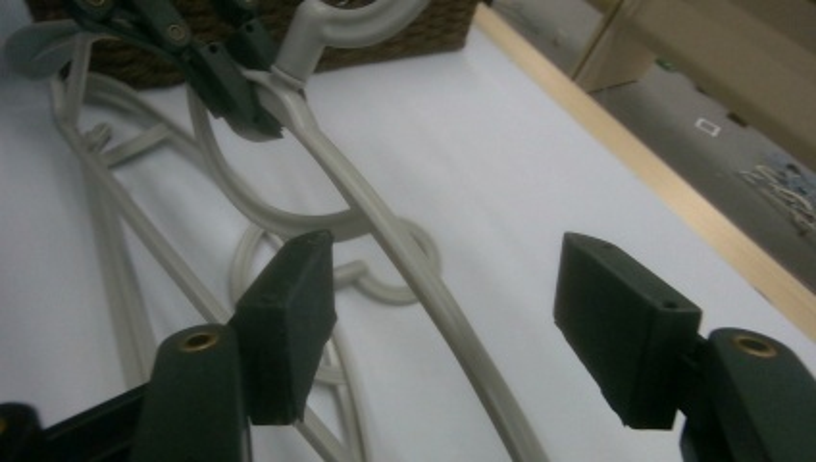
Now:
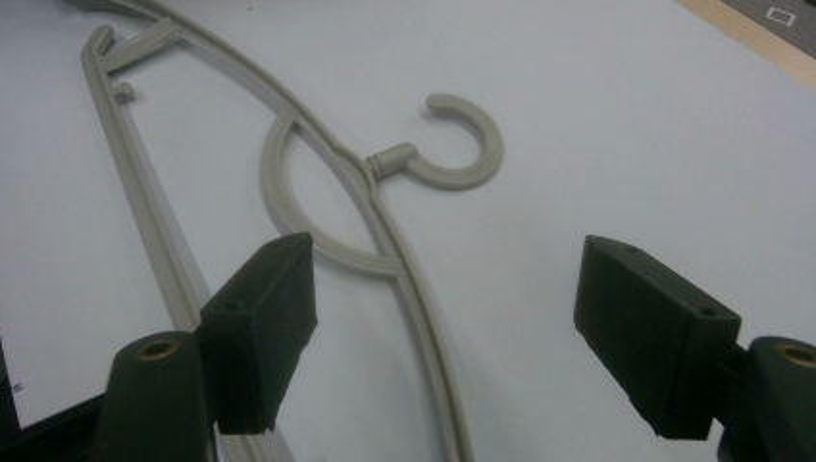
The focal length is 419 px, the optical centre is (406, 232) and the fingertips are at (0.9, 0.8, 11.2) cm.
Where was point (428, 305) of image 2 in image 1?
[361, 413]
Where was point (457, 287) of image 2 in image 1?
[388, 396]
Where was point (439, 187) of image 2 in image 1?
[383, 302]
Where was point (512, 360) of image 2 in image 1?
out of view
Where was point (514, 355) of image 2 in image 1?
out of view
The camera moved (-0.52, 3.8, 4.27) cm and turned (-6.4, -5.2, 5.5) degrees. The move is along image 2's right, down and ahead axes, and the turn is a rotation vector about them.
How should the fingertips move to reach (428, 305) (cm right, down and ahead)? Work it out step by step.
Match in image 1: (361, 413)
Lens distortion: small
Without the rotation = (361, 413) rotated by (6.4, 5.2, -5.5) degrees = (415, 361)
Disparity in y = 361 − 305 = 56 px
Pixels from centre = 361 − 232 = 129 px
Depth = (focal length × move down − pixels from centre × move ahead) ÷ disparity = (419 × 3.8 − 129 × 4.27) ÷ 56 = (1592.2 − 550.83) ÷ 56 = 1041.37 ÷ 56 = 18.6 cm
Right of the camera = (x − centre x) × depth ÷ focal length = (428 − 406) × 18.6 ÷ 419 = 1.0 cm
Down from the camera = (y − centre y) × depth ÷ focal length = (305 − 232) × 18.6 ÷ 419 = 3.2 cm
Offset = (right, down, depth) − fingertips = (1.0, 3.2, 18.6) − (0.9, 0.8, 11.2) = (0.1, 2.4, 7.4) cm
Between the fingers? no
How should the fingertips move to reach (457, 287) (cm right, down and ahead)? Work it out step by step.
Match in image 1: (388, 396)
Lens distortion: small
Without the rotation = (388, 396) rotated by (6.4, 5.2, -5.5) degrees = (439, 343)
Disparity in y = 343 − 287 = 56 px
Pixels from centre = 343 − 232 = 111 px
Depth = (focal length × move down − pixels from centre × move ahead) ÷ disparity = (419 × 3.8 − 111 × 4.27) ÷ 56 = (1592.2 − 473.97) ÷ 56 = 1118.23 ÷ 56 = 20.0 cm
Right of the camera = (x − centre x) × depth ÷ focal length = (457 − 406) × 20.0 ÷ 419 = 2.4 cm
Down from the camera = (y − centre y) × depth ÷ focal length = (287 − 232) × 20.0 ÷ 419 = 2.6 cm
Offset = (right, down, depth) − fingertips = (2.4, 2.6, 20.0) − (0.9, 0.8, 11.2) = (1.5, 1.8, 8.8) cm
Between the fingers? no
